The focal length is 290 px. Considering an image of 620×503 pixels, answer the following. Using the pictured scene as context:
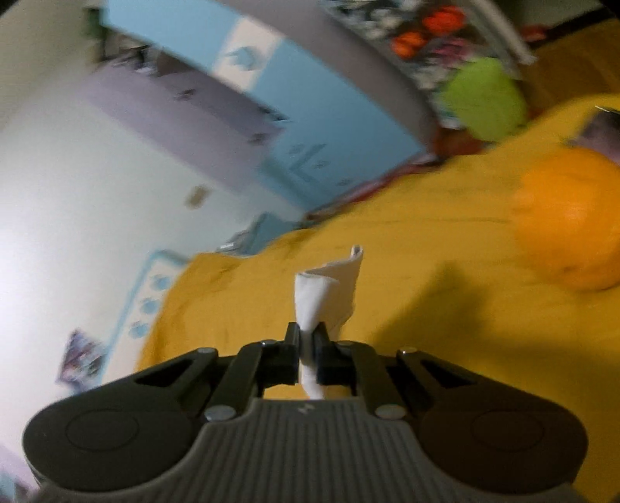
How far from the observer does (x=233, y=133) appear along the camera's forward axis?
1.540m

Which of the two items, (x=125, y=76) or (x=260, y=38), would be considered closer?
(x=260, y=38)

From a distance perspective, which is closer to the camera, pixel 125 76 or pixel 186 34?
pixel 186 34

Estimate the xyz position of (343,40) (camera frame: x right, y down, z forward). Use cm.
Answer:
(13.5, -98.8, 102.5)

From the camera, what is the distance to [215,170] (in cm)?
150.2

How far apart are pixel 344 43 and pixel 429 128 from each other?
1.928 feet

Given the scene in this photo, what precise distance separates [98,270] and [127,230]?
0.334 m

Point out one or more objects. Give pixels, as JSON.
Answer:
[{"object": "white cloth", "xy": [326, 294]}]

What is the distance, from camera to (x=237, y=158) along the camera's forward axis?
1.555 meters

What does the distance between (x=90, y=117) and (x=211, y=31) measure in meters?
1.287

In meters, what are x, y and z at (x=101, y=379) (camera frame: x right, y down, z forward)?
(-1.440, 0.816, 1.450)

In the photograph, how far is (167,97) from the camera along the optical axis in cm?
136.4

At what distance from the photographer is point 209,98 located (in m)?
1.475

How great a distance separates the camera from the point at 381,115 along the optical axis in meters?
1.137

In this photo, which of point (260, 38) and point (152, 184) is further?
point (152, 184)

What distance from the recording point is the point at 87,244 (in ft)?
4.823

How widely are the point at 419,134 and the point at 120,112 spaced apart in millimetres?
1637

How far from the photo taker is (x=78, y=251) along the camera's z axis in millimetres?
1444
